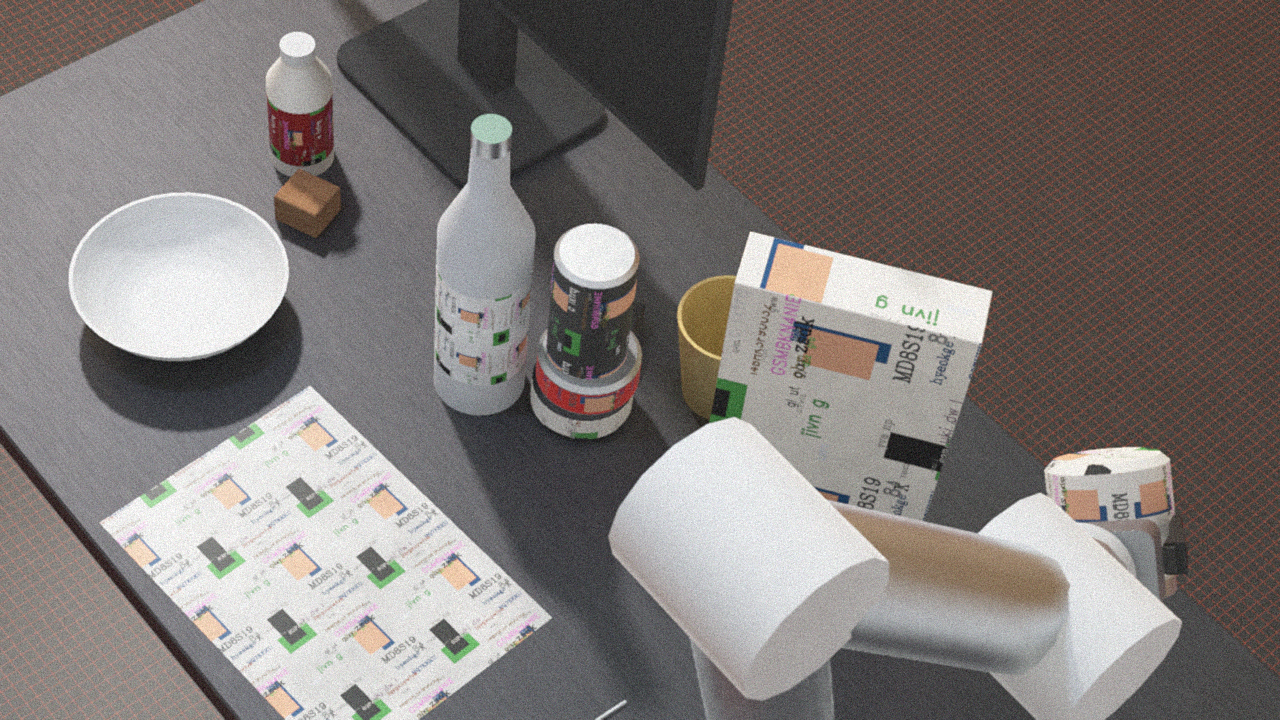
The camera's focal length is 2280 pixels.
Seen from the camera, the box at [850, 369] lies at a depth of 166 centimetres.
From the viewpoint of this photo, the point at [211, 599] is 176 centimetres away.
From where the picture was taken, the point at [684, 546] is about 114 centimetres away.
